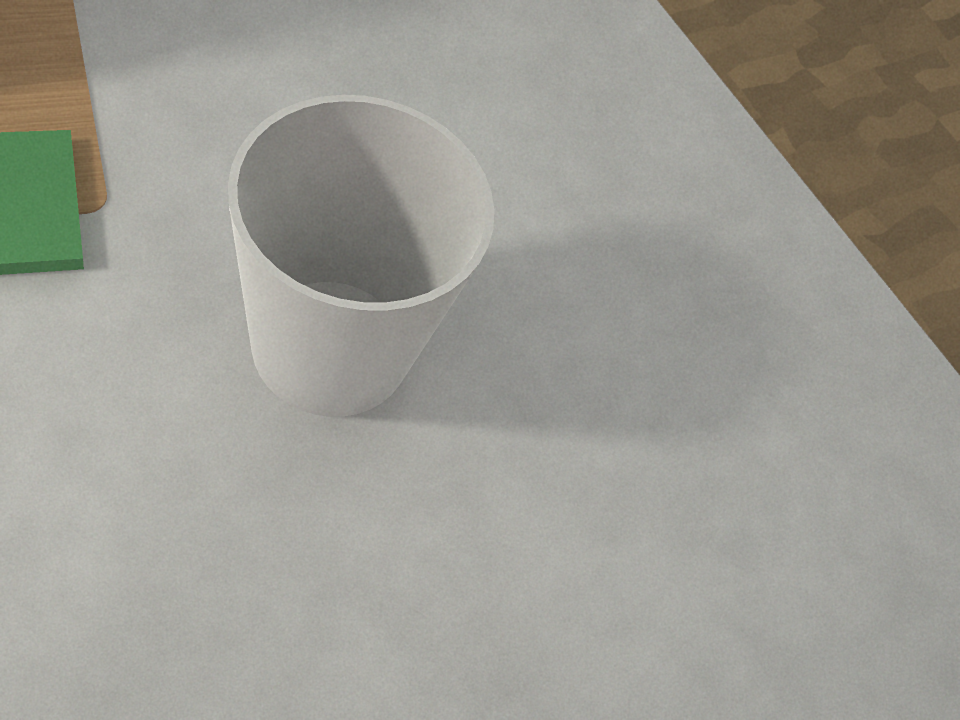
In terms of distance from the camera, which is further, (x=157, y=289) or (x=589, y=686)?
(x=157, y=289)

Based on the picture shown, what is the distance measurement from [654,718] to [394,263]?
0.20 metres

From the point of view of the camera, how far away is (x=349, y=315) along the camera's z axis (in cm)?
41.5

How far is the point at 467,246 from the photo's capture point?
1.491 ft

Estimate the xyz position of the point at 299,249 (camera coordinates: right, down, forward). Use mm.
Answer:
(-70, -43, 504)

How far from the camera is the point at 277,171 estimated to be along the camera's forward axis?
18.15 inches

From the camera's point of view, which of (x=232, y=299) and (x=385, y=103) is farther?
(x=232, y=299)

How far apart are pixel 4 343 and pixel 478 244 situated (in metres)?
0.19

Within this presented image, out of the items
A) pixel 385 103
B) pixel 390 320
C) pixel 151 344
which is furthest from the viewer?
pixel 151 344

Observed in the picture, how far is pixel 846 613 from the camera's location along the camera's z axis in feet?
1.65

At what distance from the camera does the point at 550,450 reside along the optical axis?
51.3cm

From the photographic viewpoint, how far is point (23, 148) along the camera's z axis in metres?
0.52

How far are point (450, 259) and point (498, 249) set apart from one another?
88 millimetres

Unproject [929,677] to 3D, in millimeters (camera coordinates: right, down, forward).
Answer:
(172, 122, 497)

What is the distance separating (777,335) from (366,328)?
218mm

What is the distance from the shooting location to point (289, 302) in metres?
0.42

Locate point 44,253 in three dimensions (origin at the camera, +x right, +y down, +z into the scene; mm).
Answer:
(-167, -41, 500)

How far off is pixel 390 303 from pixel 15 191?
0.19 m

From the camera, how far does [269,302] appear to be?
1.414 feet

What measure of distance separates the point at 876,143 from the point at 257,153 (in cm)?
140.7

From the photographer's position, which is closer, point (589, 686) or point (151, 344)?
point (589, 686)

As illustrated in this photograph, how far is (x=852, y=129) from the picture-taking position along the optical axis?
67.07 inches

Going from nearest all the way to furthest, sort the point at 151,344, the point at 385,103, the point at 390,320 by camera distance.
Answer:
the point at 390,320, the point at 385,103, the point at 151,344
